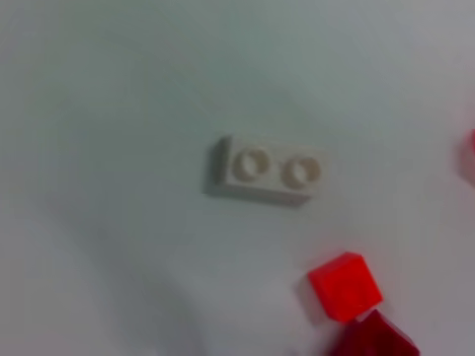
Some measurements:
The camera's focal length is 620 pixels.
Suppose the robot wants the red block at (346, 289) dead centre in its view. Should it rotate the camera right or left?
Right
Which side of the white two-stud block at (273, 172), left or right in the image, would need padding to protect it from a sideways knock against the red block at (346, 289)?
Right
